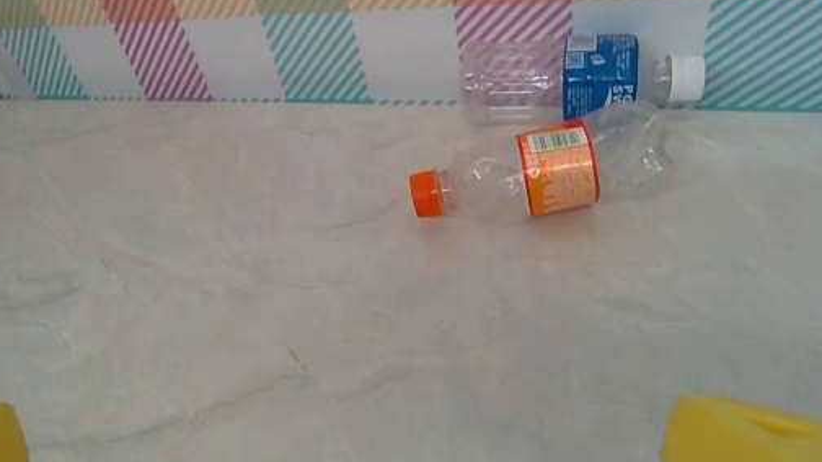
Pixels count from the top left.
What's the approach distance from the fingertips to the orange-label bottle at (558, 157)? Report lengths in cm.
27.9

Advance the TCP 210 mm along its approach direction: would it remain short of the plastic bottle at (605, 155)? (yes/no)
yes

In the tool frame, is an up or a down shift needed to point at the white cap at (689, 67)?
down

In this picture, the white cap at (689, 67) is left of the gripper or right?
right

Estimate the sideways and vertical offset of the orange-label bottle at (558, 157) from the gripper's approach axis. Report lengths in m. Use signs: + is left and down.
(-0.130, 0.076)

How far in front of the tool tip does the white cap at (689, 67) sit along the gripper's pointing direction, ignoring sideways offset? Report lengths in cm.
35.1

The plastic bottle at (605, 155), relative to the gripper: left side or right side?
right

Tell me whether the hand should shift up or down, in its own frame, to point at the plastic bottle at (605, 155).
down

